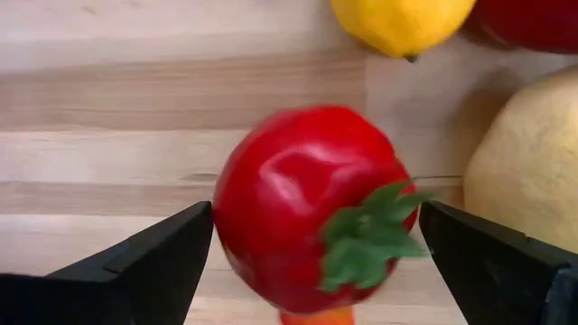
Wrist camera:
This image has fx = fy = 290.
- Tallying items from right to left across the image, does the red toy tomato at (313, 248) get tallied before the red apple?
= no
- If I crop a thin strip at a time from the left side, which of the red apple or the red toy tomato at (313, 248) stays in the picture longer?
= the red apple
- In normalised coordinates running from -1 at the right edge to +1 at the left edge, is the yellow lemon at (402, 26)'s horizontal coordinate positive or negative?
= negative
